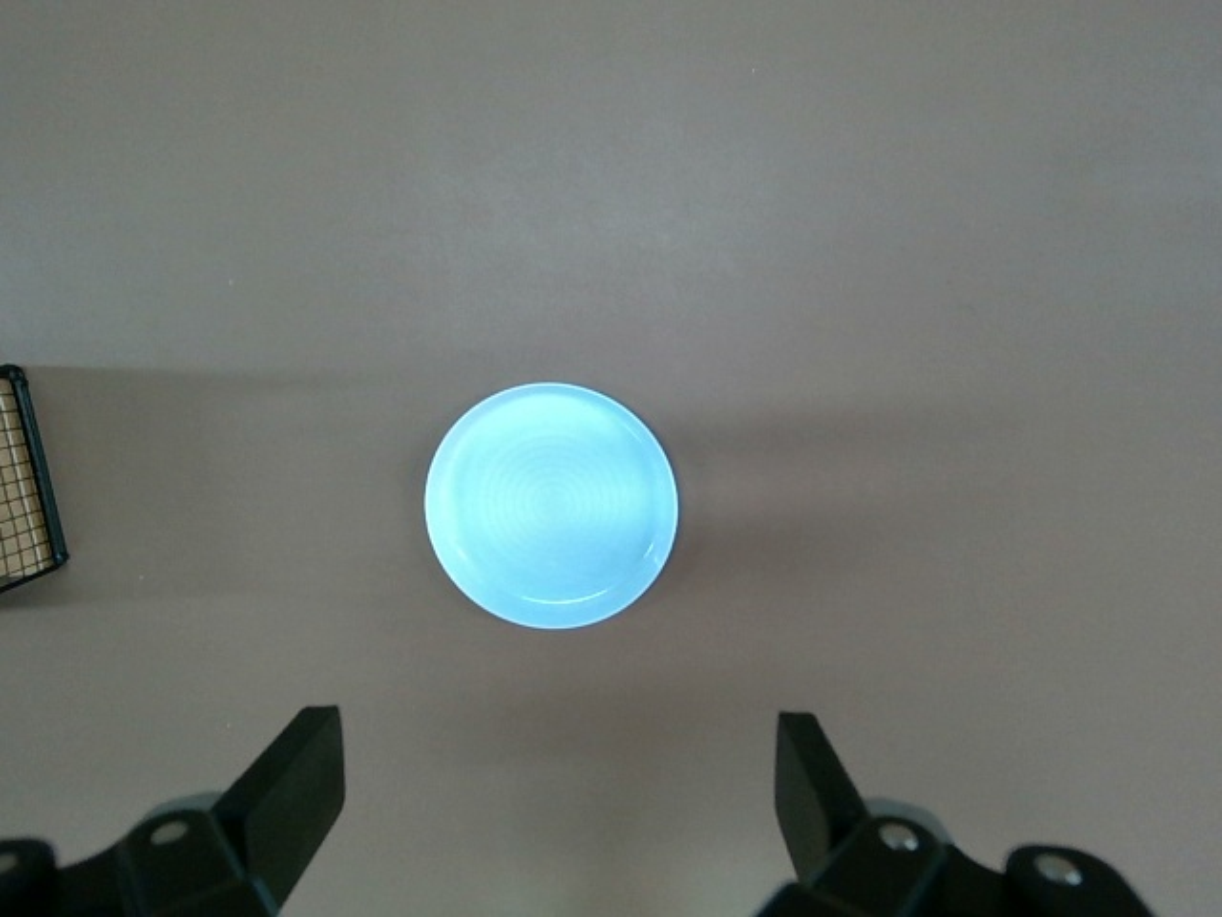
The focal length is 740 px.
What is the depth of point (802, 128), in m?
0.499
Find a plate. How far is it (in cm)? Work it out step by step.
Pixel: (548, 488)
Edges: (424, 505), (676, 505)
Apparent size = 676 − 424 = 252 px
True size ≈ 18.4 cm
Distance = focal length × true size / apparent size = 740 × 18.4 / 252 = 54.0 cm
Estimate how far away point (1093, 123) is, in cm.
49.1
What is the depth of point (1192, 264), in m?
0.504
